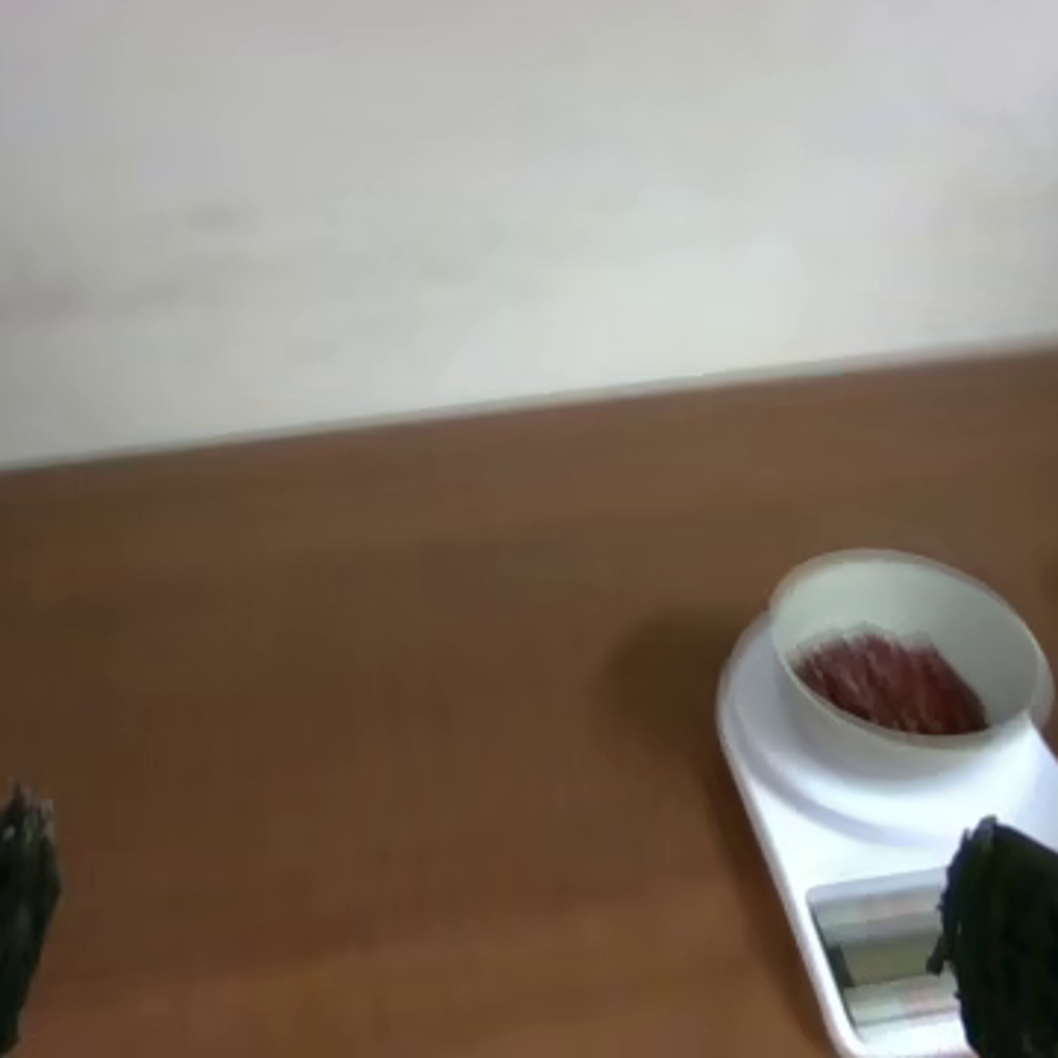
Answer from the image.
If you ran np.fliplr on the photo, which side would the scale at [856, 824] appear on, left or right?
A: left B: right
A: left
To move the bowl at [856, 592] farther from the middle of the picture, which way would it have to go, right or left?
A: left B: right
B: right
